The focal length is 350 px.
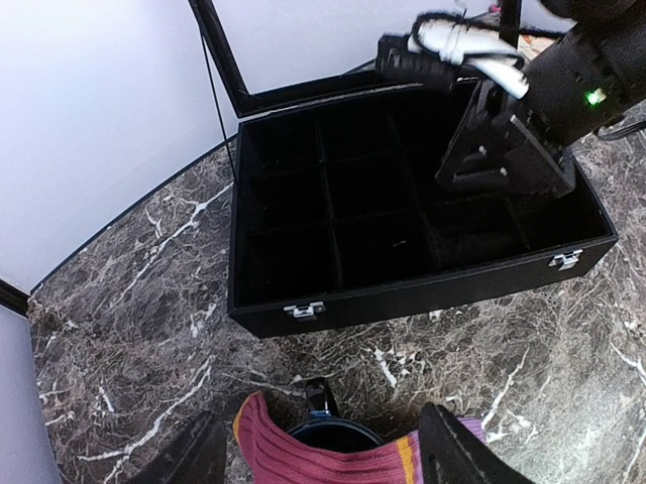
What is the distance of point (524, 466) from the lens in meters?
0.22

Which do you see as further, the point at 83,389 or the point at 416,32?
the point at 83,389

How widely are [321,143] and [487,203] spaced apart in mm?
190

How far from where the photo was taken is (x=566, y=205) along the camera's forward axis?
0.29 m

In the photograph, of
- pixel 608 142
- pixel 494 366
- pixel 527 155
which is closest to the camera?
pixel 527 155

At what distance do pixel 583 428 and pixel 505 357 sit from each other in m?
0.11

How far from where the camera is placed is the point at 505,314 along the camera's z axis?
0.29 m

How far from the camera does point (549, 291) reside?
0.29 meters

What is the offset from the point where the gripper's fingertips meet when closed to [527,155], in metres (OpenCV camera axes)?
(0.114, -0.099, 0.070)

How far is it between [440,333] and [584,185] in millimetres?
203

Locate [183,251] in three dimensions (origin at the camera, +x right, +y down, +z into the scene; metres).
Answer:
(-0.164, 0.010, 0.413)

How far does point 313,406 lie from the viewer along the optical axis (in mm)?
220

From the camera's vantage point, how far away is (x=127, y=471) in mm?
284

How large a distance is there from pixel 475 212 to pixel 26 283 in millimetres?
665

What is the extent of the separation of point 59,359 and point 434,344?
1.566ft

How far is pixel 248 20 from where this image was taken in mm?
334

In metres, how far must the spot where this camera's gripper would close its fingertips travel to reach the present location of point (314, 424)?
0.14

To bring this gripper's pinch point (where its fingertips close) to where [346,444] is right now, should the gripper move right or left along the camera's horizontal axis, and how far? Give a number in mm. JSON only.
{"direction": "right", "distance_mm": 21}

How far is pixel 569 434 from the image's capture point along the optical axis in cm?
22.0

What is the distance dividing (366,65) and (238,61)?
0.676 feet

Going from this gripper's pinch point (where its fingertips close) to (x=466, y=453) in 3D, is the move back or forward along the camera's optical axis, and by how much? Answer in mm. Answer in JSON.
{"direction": "back", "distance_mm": 31}

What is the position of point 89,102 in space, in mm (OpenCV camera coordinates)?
(-280, -175, 343)

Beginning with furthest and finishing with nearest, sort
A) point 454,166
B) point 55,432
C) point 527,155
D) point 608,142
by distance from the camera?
point 608,142, point 55,432, point 454,166, point 527,155

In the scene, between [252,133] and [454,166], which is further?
[252,133]

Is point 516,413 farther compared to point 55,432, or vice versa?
point 55,432

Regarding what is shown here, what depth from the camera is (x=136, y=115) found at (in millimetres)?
397

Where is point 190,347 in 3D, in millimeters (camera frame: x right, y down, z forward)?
(-134, 112, 346)
